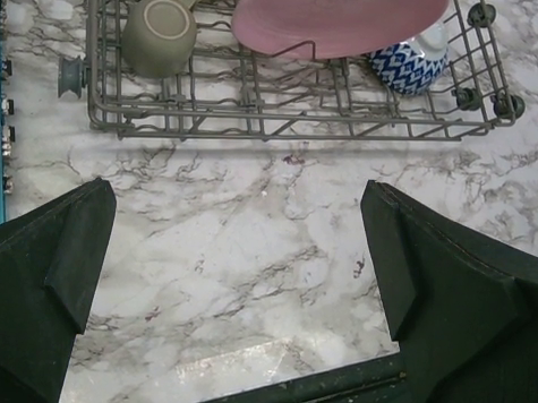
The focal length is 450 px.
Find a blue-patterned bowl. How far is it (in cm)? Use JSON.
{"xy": [408, 66], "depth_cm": 51.7}
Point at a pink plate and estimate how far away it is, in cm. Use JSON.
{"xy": [358, 1], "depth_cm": 41.2}
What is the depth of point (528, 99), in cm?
67.1
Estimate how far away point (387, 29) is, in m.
0.46
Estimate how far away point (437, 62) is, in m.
0.53
